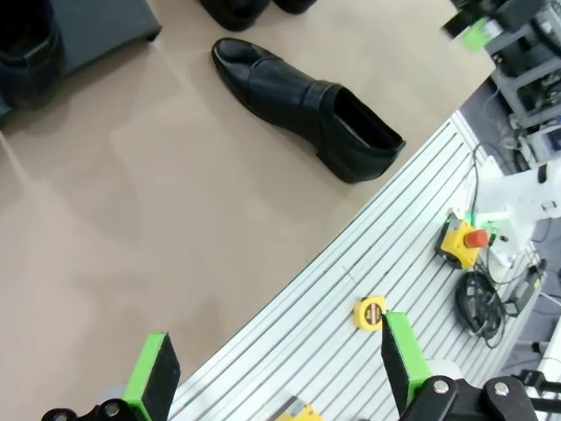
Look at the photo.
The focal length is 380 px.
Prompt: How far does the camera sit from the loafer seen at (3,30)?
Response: The depth is 10.9 inches.

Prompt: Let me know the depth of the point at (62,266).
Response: 14.3 inches.

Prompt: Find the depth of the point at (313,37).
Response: It's 21.9 inches away.

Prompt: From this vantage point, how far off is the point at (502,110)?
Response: 88.2 inches, roughly.

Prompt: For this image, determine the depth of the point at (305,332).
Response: It's 24.0 inches away.

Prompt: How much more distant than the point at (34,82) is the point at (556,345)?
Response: Something like 19.6 inches.

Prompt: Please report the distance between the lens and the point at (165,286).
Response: It's roughly 16.0 inches from the lens.

